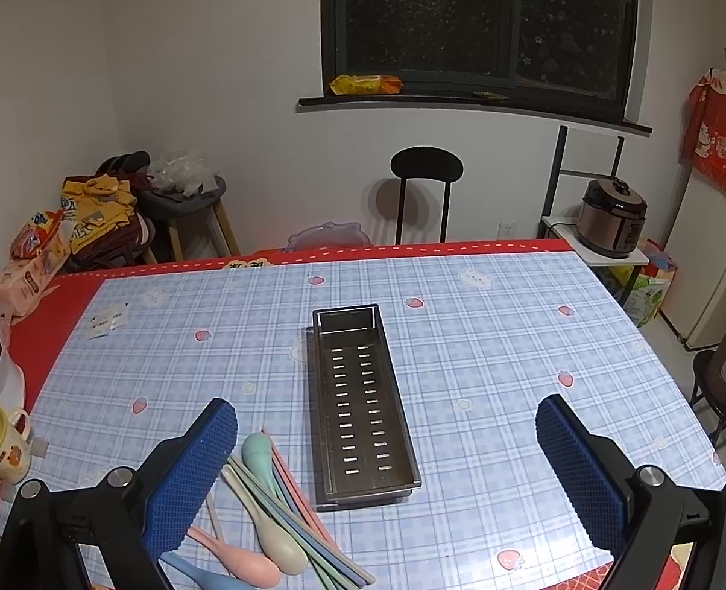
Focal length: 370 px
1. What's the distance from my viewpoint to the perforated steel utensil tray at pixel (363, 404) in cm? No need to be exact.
Maybe 46 centimeters.
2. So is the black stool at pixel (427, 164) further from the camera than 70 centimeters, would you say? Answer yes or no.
yes
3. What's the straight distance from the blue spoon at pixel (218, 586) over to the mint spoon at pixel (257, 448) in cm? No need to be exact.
Roughly 17 centimeters.
